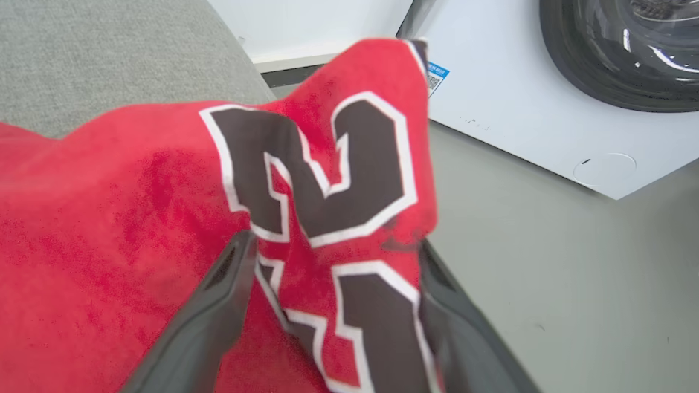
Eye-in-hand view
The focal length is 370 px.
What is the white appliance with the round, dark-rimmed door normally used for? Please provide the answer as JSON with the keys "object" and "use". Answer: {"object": "white front-loading appliance", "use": "doing laundry"}
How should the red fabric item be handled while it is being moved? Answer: It should be gripped firmly but gently, with its loose folds kept from snagging on nearby objects.
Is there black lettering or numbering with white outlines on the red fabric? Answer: Yes, the red fabric bears black figures with white outlines.
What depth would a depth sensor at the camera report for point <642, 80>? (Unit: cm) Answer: About 61.6 centimetres
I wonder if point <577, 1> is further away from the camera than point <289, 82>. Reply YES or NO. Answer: NO
